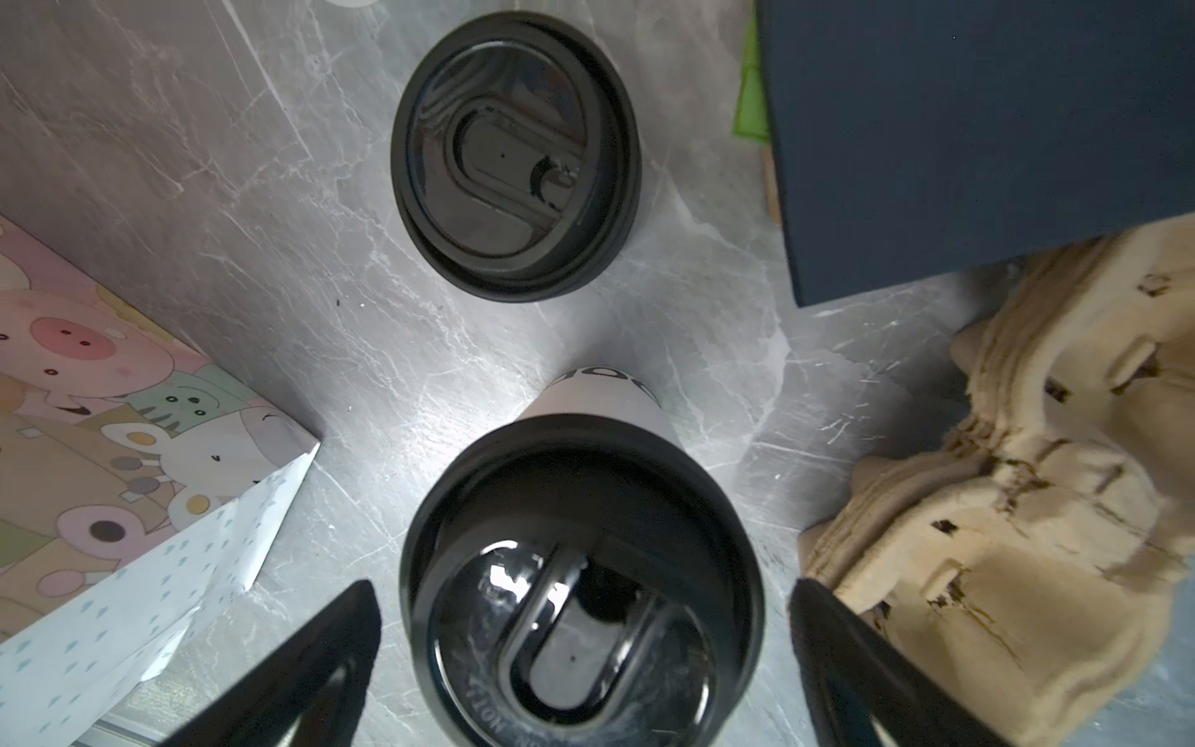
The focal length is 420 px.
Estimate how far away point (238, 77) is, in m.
0.19
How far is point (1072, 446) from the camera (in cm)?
13.4
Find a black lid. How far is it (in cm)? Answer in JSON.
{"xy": [516, 138], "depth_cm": 13.1}
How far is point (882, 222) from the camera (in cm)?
11.1
